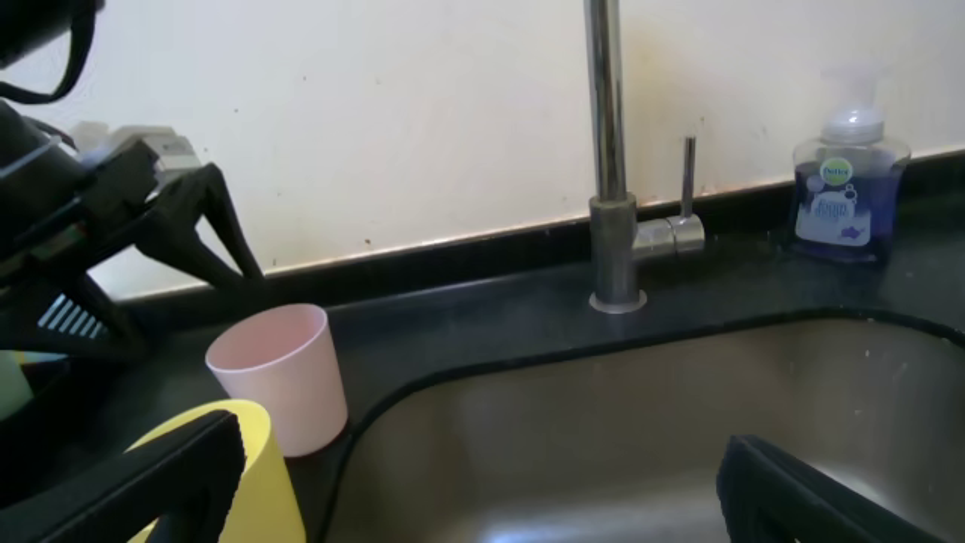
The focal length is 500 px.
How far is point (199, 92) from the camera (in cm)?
43.3
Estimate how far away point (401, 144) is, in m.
0.455
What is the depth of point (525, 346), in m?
0.383
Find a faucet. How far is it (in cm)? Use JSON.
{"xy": [631, 243], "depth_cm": 39.0}
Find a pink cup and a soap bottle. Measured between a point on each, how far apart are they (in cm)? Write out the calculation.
Pink cup: at (279, 364), depth ~ 28.8 cm
Soap bottle: at (852, 160), depth ~ 39.1 cm
Difference in the image plane ~ 43.9 cm
Depth difference = 39.1 - 28.8 = 10.3 cm
Straight-line distance = sqrt(difference in the image plane**2 + depth difference**2) = sqrt(43.9**2 + 10.3**2) = 45.1 cm
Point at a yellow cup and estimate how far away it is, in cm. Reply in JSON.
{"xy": [276, 506], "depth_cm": 22.8}
